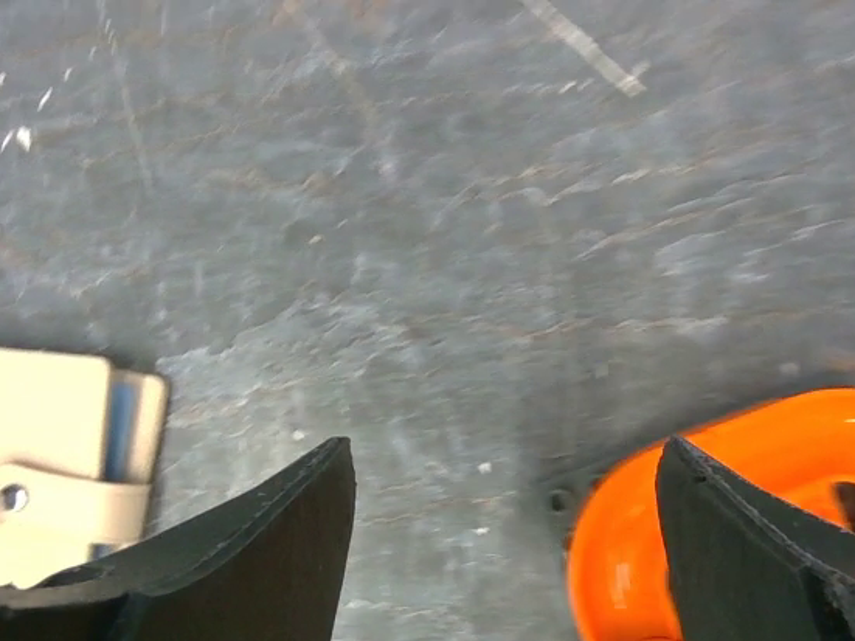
approach-axis distance from the jaw tips to the card holder @ <42, 422>: 54 mm
the card holder @ <42, 422> sideways distance from gripper: left by 165 mm
